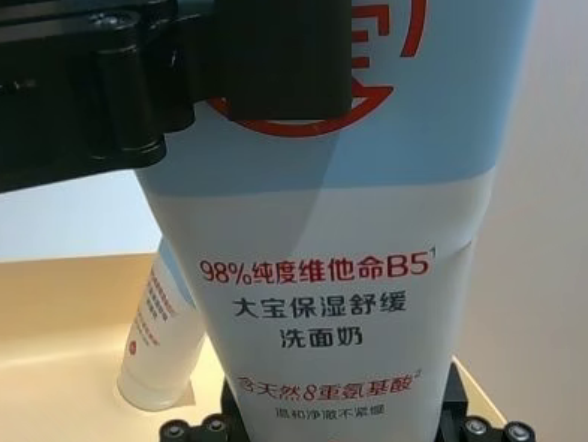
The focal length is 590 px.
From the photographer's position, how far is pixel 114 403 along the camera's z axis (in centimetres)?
39.2

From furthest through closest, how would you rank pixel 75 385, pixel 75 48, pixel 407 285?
pixel 75 385 > pixel 407 285 > pixel 75 48

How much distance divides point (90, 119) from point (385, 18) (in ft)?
0.127

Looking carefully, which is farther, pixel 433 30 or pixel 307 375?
pixel 307 375

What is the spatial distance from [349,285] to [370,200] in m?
0.018

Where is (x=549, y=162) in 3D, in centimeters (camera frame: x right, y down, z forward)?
(16.1, -3.7, 37.0)

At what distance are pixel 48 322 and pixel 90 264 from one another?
5.2 cm

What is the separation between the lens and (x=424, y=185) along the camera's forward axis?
0.296 feet

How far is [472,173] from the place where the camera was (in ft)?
0.296

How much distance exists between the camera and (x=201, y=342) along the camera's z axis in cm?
35.7

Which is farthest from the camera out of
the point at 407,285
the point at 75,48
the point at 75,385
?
the point at 75,385

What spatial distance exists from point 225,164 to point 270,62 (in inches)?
0.82

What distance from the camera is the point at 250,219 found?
9.5 centimetres

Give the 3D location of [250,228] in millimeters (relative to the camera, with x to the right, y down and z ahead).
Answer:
(-7, 1, 97)

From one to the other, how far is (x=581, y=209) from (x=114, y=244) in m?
0.369

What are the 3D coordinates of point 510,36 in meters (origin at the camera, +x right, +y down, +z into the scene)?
(0.029, -0.024, 0.079)

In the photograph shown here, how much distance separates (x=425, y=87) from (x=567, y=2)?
33.4 centimetres

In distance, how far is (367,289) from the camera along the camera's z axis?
103 mm

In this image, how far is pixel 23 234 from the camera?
19.33 inches

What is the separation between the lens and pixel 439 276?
10.4cm

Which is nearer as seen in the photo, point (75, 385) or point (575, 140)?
point (575, 140)

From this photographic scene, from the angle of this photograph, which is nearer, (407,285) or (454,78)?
(454,78)

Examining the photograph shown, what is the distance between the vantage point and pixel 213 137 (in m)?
0.086
